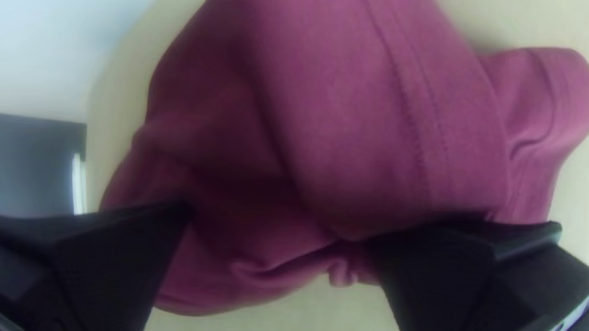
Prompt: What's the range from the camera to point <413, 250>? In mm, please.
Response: 74mm

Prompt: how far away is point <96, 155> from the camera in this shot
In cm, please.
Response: 29.7cm

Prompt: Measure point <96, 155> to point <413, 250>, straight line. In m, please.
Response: 0.375m

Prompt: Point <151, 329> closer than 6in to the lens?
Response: No

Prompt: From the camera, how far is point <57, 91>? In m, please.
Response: 0.650m

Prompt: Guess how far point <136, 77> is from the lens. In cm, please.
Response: 21.9cm

